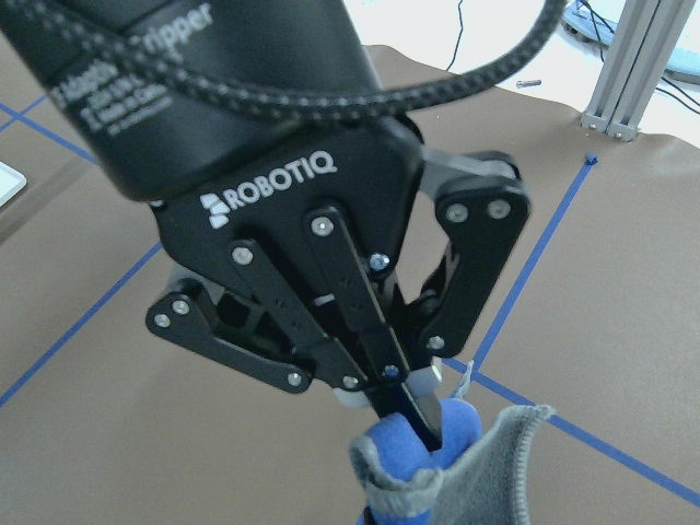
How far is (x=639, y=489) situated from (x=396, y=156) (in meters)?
0.437

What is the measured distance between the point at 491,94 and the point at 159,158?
678 mm

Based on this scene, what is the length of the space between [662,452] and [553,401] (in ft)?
0.311

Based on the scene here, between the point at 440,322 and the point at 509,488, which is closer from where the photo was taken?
the point at 440,322

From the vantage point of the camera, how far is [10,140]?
0.775m

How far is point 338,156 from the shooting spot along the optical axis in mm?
124

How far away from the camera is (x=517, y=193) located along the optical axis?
12.6cm

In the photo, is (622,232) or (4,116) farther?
(4,116)

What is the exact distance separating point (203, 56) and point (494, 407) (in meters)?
0.445

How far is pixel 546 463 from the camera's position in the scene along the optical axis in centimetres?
44.3

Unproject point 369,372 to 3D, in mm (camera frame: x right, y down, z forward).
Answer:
(6, 38, 171)

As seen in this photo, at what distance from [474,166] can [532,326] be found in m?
0.424

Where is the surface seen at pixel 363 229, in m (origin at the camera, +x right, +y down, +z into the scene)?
(0.003, -0.009, 0.137)

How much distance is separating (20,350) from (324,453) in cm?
36.8

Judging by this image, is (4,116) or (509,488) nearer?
(509,488)

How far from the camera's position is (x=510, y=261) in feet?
1.838

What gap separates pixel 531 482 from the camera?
0.437 meters

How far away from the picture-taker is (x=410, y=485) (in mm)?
169

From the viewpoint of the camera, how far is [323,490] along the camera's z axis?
0.451 m

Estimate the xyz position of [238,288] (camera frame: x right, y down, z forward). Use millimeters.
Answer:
(-34, 8, 153)

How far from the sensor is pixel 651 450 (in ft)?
1.443

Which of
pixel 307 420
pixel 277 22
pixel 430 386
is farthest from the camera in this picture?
pixel 307 420

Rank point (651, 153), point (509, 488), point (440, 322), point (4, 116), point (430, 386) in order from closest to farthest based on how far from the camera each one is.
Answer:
point (440, 322), point (430, 386), point (509, 488), point (651, 153), point (4, 116)
